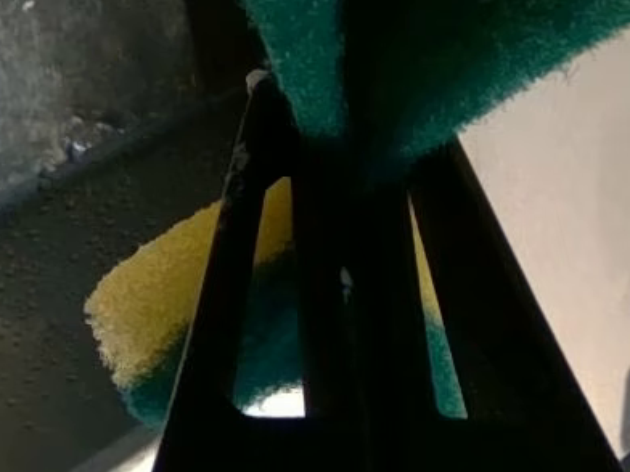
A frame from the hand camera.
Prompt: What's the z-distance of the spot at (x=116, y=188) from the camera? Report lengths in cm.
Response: 52.7 centimeters

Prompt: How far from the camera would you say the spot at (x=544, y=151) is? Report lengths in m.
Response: 0.448 meters

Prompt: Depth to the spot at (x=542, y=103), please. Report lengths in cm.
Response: 44.4 centimeters

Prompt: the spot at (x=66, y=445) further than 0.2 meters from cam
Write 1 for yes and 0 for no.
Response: 1

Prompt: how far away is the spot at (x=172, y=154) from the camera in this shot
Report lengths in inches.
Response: 21.7 inches

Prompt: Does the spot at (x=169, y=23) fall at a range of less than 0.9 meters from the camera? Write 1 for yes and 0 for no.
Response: 1

